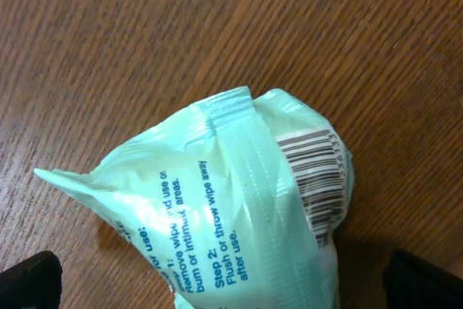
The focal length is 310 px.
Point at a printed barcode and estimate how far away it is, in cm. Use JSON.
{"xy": [312, 148], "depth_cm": 7.0}
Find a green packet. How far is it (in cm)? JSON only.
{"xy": [221, 190], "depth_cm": 6.2}
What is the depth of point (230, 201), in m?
0.061
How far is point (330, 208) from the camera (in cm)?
6.5
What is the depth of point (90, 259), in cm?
11.1
